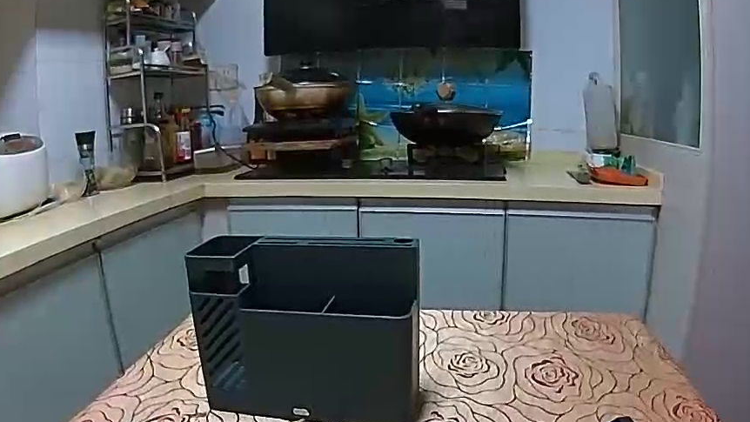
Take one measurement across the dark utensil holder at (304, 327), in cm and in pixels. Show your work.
True span ≈ 17.0 cm
Opposite edges: (300, 417), (304, 238)
Span in the image = √((304 - 300)² + (417 - 238)²) = 179 px
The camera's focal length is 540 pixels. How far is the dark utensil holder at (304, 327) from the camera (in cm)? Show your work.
Distance = focal length × true span / span in the image = 540 × 17.0 / 179 = 51.3 cm
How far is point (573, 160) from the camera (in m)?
1.704
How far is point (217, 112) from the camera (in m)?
1.826
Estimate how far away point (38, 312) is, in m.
0.833
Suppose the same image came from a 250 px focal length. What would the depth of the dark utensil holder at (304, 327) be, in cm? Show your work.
Distance = focal length × true span / span in the image = 250 × 17.0 / 179 = 23.7 cm
